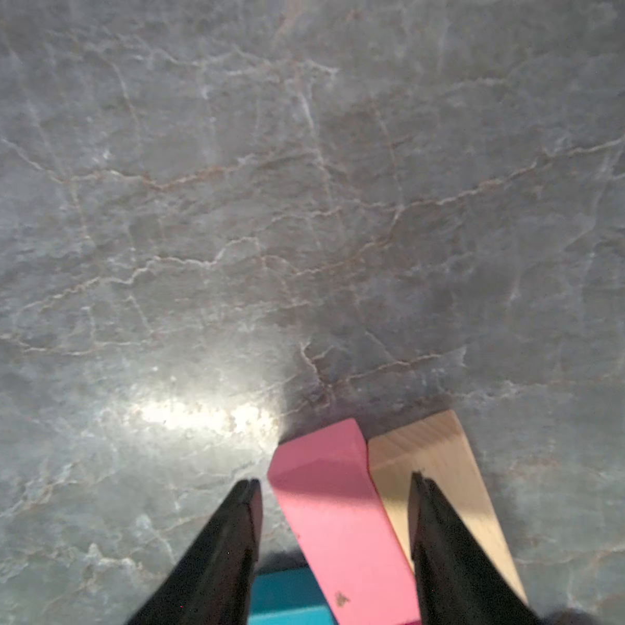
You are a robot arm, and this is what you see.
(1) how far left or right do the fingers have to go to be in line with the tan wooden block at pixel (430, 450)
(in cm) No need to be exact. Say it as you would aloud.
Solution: right three centimetres
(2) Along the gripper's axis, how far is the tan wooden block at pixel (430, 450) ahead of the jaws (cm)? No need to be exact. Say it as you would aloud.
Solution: one centimetre
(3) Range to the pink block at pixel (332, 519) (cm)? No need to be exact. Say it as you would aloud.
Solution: ten centimetres
